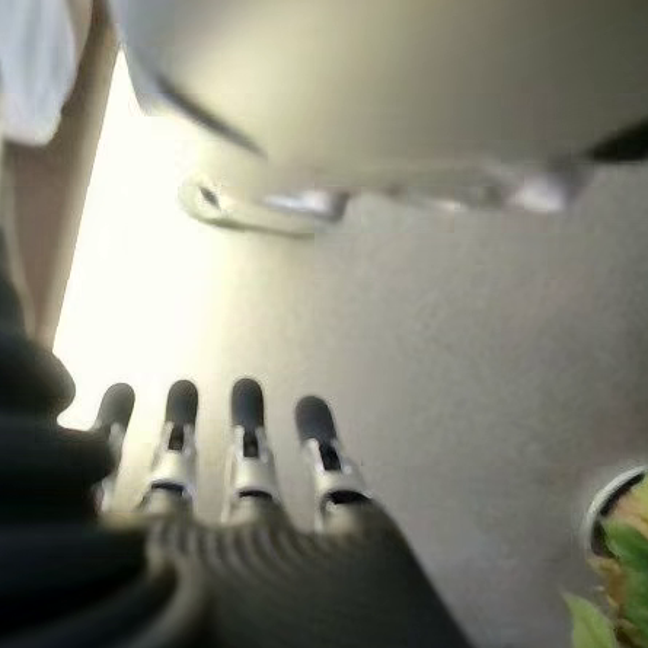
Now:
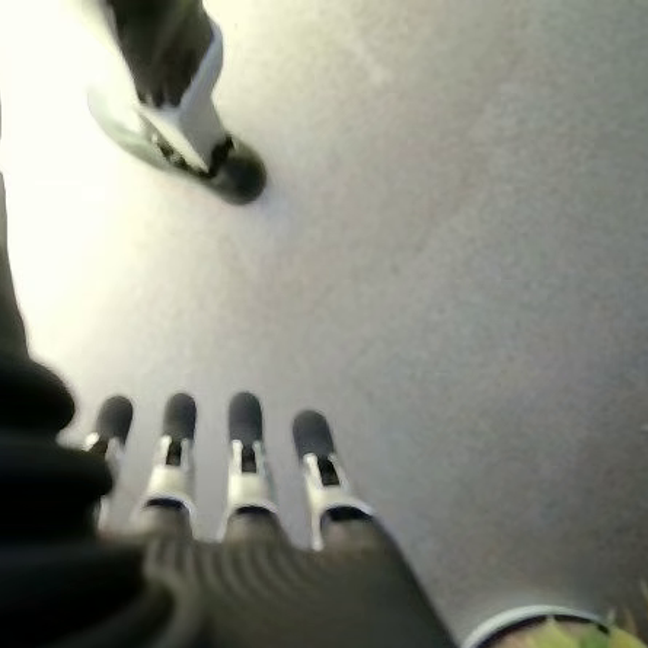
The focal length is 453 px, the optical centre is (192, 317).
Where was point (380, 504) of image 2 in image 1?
[485, 426]
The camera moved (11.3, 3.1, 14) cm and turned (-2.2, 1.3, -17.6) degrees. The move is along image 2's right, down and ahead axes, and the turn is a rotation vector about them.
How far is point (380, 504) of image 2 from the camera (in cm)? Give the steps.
In image 1: (485, 426)
Lens distortion: too large to triangulate
Estimated depth ≈ 48.4 cm
